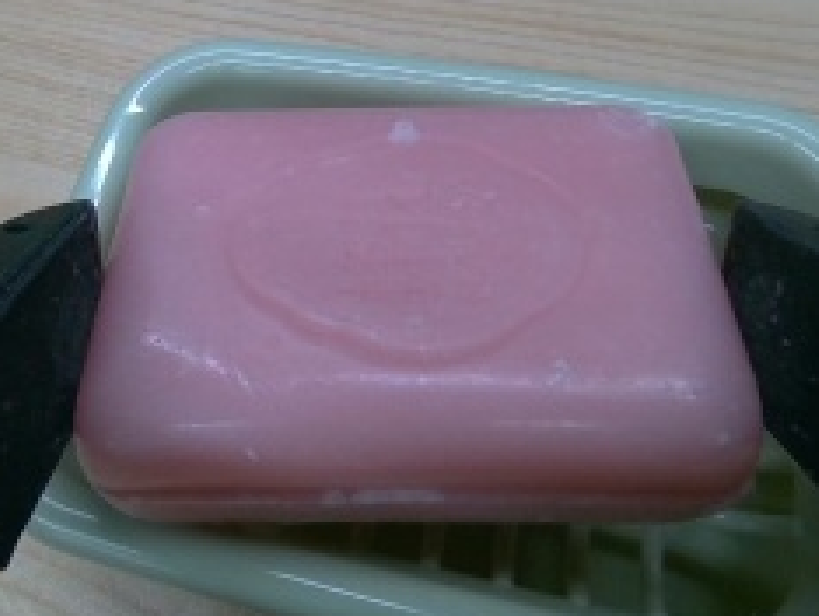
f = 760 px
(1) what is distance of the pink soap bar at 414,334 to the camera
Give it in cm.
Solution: 7.6 cm
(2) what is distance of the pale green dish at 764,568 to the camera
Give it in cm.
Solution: 10.4 cm
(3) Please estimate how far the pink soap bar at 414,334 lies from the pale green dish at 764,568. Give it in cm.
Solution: 6.9 cm
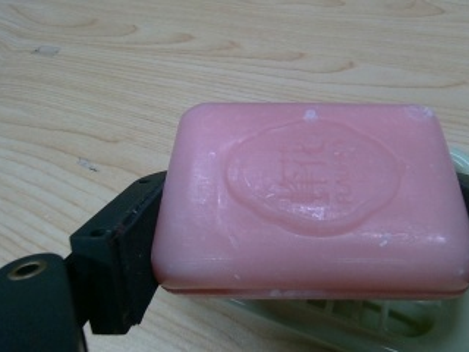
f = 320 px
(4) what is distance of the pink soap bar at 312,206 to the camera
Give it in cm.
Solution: 7.6 cm
